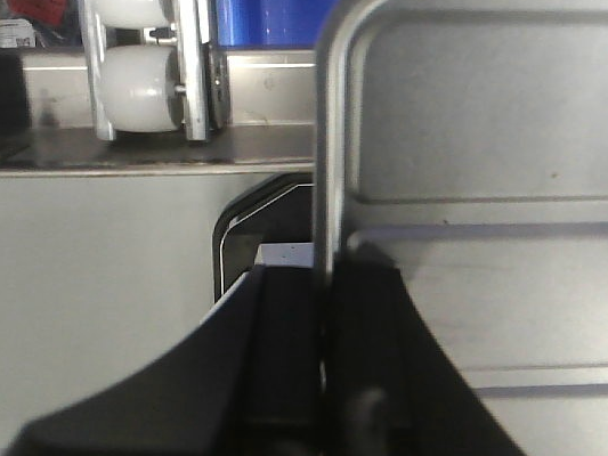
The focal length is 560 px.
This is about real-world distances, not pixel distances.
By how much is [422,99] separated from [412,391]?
6.0 centimetres

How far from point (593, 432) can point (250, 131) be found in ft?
0.497

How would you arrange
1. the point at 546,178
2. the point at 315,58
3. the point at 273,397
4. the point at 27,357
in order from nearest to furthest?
the point at 273,397 → the point at 315,58 → the point at 546,178 → the point at 27,357

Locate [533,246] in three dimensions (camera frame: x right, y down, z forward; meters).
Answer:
(0.061, 0.005, 0.151)

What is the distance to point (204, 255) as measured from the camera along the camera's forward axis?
979mm

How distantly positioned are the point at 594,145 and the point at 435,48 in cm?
4.9

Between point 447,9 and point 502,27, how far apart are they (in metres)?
0.012

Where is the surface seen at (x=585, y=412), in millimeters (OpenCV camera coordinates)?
(77, 50, 158)

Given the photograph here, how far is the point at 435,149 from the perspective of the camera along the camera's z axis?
118mm

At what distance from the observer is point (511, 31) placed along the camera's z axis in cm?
10.6

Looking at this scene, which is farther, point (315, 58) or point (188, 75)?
point (188, 75)

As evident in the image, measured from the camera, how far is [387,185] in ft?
0.415

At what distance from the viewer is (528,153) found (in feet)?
0.411

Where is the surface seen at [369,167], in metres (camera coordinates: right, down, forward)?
(0.014, -0.013, 0.119)

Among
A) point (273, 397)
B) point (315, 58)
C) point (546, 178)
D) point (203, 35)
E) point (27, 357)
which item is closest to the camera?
point (273, 397)

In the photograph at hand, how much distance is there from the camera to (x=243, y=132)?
0.221 m

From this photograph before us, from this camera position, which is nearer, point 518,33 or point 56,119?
point 518,33

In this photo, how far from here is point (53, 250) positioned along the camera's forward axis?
97.8 centimetres

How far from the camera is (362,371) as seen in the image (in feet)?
0.271

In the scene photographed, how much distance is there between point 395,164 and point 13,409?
115.6 cm

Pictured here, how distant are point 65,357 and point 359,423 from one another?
3.550 feet

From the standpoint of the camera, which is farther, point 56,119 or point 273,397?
point 56,119

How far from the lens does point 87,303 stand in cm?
99.3
